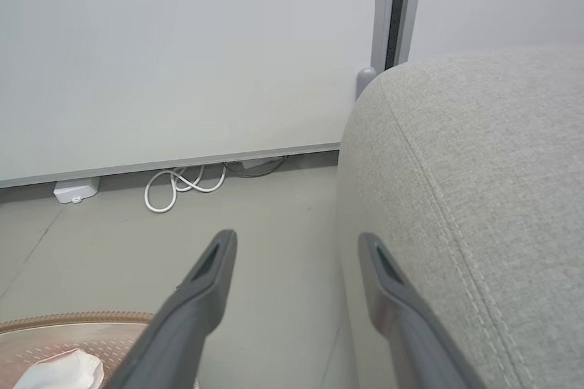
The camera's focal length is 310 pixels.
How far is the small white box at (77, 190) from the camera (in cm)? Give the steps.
True span ≈ 9.9 cm
Opposite edges: (54, 193), (97, 188)
Apparent span = √((97 - 54)² + (193 - 188)²) = 43 px
Distance from the camera = focal length × true span / apparent span = 310 × 9.9 / 43 = 71.4 cm
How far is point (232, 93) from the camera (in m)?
0.61
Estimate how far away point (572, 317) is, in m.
0.12
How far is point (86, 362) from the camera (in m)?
0.37
